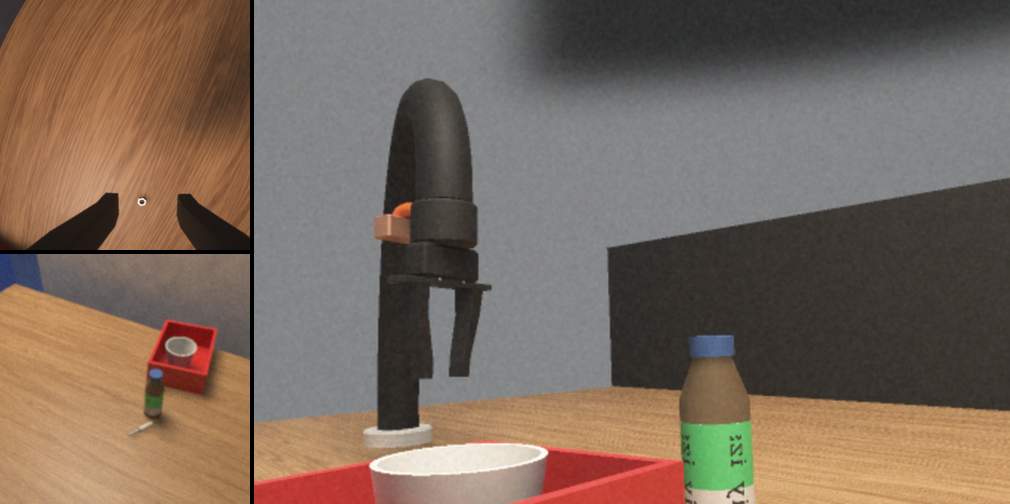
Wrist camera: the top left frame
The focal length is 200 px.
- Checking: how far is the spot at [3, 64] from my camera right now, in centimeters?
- about 27.3 centimeters
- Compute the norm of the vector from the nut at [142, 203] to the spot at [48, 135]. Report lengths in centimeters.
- about 15.0 centimeters
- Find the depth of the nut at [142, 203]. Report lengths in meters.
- about 0.239 meters
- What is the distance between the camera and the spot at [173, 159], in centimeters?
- about 23.5 centimeters
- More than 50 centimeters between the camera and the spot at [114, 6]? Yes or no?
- no
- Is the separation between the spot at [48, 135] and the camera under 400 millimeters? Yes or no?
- yes
